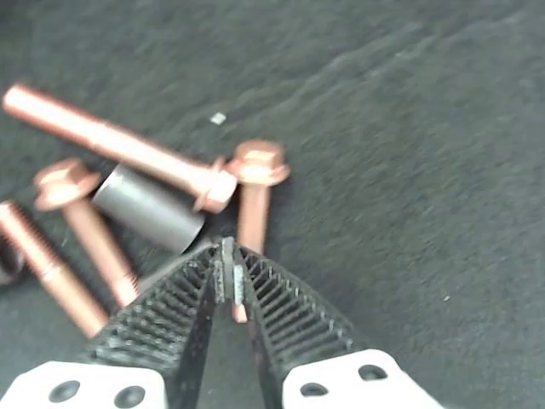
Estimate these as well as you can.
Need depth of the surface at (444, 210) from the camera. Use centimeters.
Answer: 15.9
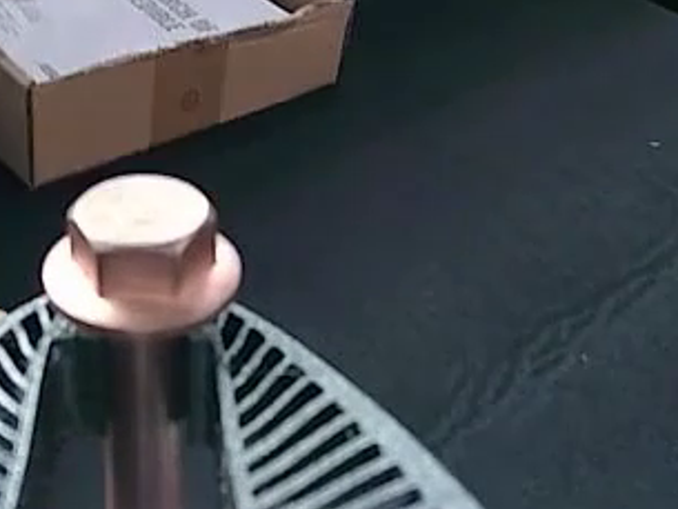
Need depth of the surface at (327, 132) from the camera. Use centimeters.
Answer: 62.4
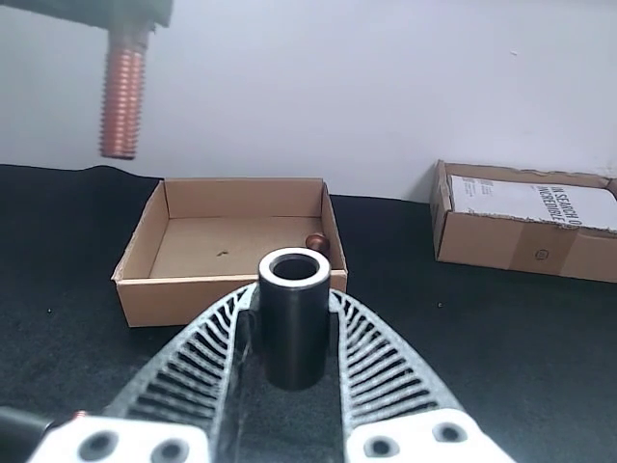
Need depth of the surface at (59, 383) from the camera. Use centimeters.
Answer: 27.4
